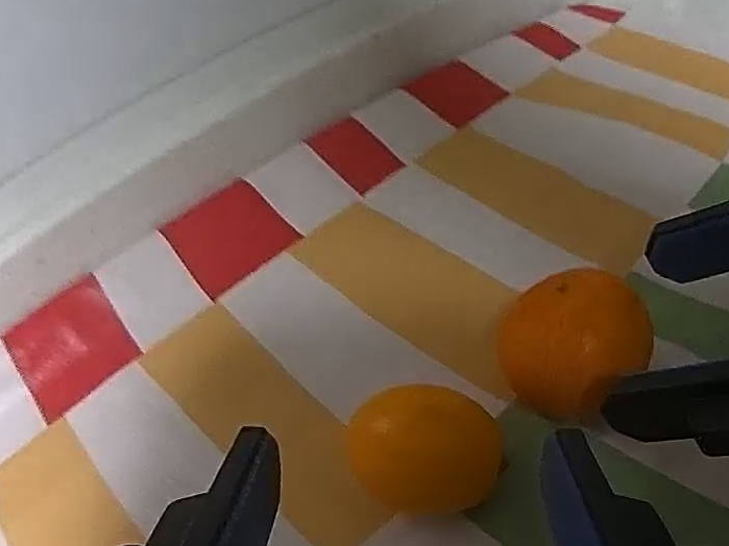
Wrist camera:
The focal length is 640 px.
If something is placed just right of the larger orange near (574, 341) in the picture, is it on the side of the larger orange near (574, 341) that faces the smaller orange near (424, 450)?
No.
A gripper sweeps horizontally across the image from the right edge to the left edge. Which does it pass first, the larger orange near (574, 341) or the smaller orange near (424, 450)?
The larger orange.
